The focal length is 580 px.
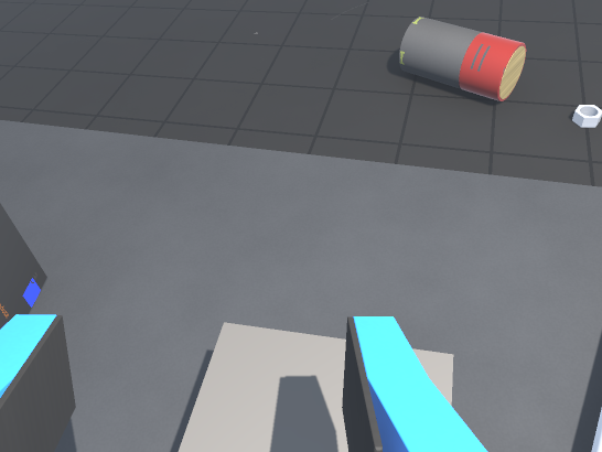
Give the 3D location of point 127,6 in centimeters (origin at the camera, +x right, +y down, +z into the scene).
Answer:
(-11.1, -14.1, 36.7)

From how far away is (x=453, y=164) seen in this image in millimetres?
238

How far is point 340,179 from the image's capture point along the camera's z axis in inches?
9.21

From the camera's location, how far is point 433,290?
193 mm

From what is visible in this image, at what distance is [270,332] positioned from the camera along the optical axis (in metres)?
0.151

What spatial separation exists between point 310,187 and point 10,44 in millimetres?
232

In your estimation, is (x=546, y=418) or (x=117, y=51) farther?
(x=117, y=51)

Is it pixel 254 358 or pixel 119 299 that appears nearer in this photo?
pixel 254 358

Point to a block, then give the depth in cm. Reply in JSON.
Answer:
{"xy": [276, 409], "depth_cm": 13.6}

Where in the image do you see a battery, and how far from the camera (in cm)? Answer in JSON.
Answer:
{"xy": [462, 57], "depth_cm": 25.4}

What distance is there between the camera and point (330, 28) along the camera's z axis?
0.324 metres

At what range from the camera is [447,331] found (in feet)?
0.596

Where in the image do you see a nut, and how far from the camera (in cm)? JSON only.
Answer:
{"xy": [587, 116], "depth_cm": 24.3}

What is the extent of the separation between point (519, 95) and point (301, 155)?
10.5 cm

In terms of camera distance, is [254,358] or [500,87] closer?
[254,358]

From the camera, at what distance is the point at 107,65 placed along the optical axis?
1.042ft

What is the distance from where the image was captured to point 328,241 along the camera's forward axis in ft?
0.693

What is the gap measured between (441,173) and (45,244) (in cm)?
15.7

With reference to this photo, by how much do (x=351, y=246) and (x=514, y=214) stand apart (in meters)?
0.061

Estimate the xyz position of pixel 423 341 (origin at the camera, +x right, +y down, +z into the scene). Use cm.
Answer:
(3.8, 3.5, 18.0)
